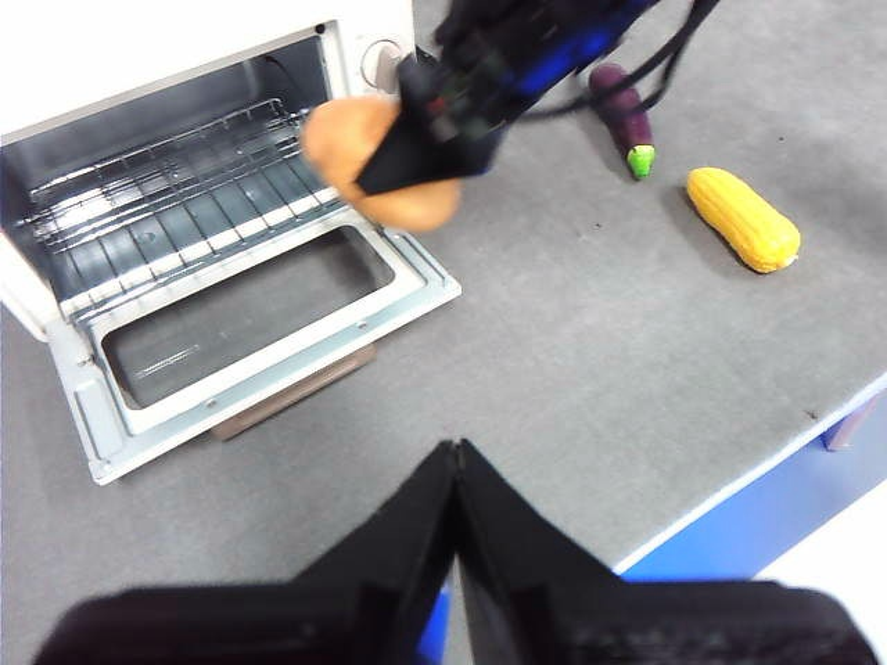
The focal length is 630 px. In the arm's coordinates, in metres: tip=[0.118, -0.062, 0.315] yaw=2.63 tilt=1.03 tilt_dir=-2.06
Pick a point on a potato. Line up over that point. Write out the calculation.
Potato: pixel (341, 136)
Where the gripper would land: below the picture
Error right in the picture ≈ -0.071 m
Error up in the picture ≈ 0.272 m
Picture right, in the arm's axes = (cos(yaw), sin(yaw)) = (cos(2.63), sin(2.63)) = (-0.872, 0.490)
Picture up, in the arm's axes = (-sin(yaw), cos(yaw)) = (-0.490, -0.872)
Move = error right · picture right + error up · picture up = -0.071 · (-0.872, 0.490) + 0.272 · (-0.490, -0.872) = (-0.071, -0.272) m
New position = tip + move = (0.118, -0.062) + (-0.071, -0.272) = (0.047, -0.334) m
Length of the move = √((-0.071)² + (-0.272)²) = 0.281 m
Lined up before moving (within 0.02 m)? 0.281 ≥ 0.02, so no
